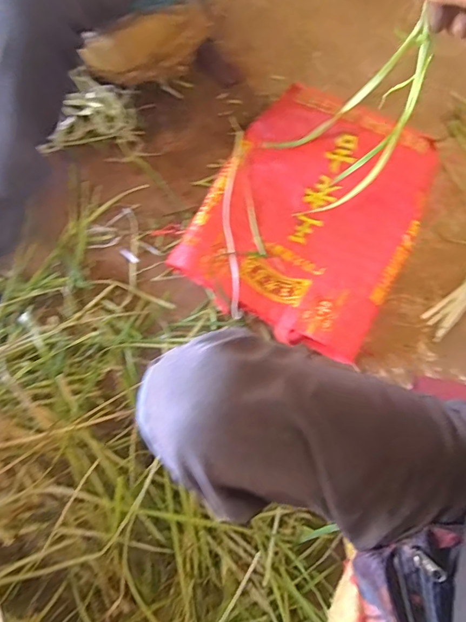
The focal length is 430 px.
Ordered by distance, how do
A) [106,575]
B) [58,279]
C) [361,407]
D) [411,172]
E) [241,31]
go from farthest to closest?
[241,31]
[58,279]
[411,172]
[106,575]
[361,407]

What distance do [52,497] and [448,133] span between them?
3.139ft

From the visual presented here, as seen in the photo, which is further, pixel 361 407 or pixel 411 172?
pixel 411 172

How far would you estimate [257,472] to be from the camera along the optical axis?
0.28 metres

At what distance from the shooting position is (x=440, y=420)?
1.190ft

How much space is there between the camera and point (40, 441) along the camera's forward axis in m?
0.63

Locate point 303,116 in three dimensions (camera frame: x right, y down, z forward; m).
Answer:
(0.121, -0.335, 0.732)

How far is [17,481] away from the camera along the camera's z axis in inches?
23.34

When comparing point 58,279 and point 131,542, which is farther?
point 58,279

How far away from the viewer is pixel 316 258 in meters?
0.73

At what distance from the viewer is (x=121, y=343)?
2.445 feet

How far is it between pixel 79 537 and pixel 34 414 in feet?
0.62

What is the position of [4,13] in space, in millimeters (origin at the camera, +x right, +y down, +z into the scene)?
(-273, -355, 509)

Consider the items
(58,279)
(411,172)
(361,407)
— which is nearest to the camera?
(361,407)

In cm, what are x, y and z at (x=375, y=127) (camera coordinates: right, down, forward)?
(23.1, -29.8, 69.1)

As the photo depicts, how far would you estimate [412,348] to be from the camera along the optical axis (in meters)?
0.72

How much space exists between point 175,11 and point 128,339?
1.878 feet

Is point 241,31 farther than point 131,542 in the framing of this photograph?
Yes

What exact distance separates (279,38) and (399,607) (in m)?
1.06

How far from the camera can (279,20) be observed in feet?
3.19

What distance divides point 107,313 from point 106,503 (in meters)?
0.32

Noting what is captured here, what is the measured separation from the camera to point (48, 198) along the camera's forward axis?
2.745 ft

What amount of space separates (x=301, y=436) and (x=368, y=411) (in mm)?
69
